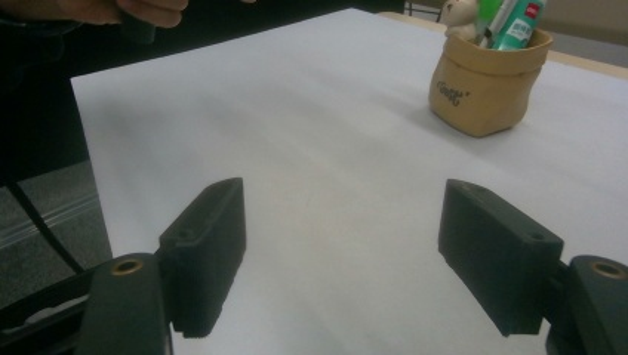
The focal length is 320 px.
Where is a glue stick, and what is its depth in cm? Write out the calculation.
Position in the image: (513, 37)
Endpoints: (508, 19), (532, 31)
Span in the image = √((532 − 508)² + (31 − 19)²) = 27 px
Actual span ≈ 2.0 cm
Distance from the camera = focal length × actual span / span in the image = 320 × 2.0 / 27 = 23.7 cm
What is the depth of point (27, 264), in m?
1.013
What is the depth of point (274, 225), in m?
0.222
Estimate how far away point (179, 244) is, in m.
0.066
